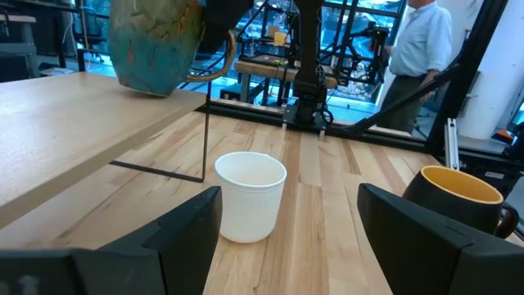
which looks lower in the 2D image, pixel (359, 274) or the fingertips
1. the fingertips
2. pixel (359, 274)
2
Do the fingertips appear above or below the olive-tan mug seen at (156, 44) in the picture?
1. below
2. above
1
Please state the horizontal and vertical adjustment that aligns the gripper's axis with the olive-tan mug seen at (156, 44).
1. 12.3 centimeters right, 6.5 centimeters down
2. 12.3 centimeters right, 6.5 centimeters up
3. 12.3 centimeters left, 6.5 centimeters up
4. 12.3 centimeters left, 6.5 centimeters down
3
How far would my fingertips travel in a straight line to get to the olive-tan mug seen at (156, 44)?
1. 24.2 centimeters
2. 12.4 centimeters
1
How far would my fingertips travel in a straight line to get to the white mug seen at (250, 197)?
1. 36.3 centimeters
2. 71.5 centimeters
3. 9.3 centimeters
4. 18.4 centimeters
4
